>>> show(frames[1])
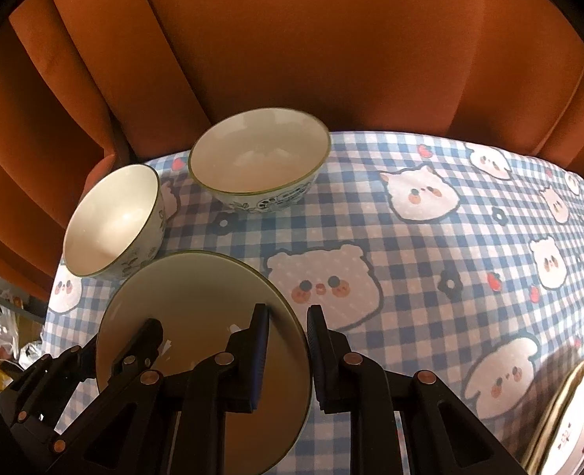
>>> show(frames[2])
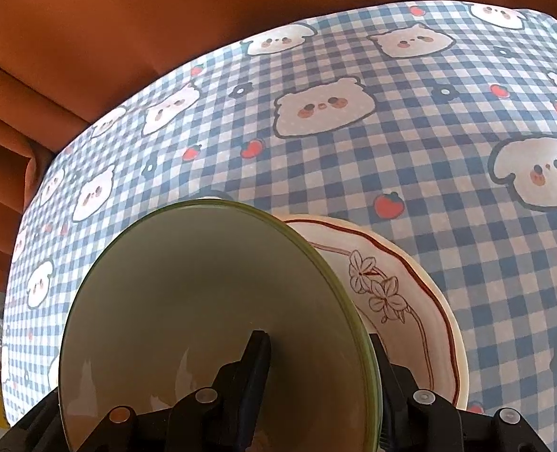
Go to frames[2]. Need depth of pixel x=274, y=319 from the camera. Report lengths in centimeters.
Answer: Roughly 10.7 centimetres
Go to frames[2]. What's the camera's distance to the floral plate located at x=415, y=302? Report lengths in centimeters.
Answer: Roughly 12.4 centimetres
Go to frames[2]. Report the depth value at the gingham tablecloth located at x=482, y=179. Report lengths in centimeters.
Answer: Roughly 18.9 centimetres
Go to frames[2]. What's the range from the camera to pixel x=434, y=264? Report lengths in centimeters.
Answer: Roughly 17.9 centimetres
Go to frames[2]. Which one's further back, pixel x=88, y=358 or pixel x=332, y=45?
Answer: Pixel x=332, y=45
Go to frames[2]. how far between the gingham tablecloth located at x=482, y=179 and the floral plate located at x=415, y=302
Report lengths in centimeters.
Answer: Roughly 13.8 centimetres
